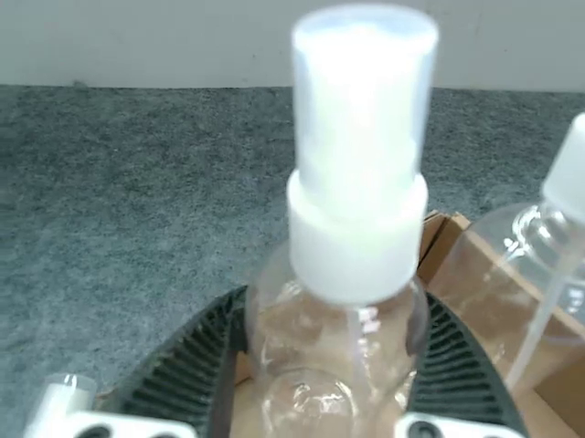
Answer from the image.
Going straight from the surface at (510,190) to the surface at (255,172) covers 0.154 m.
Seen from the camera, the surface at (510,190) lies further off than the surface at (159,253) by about 0.054 m.
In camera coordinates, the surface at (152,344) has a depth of 0.170 m.
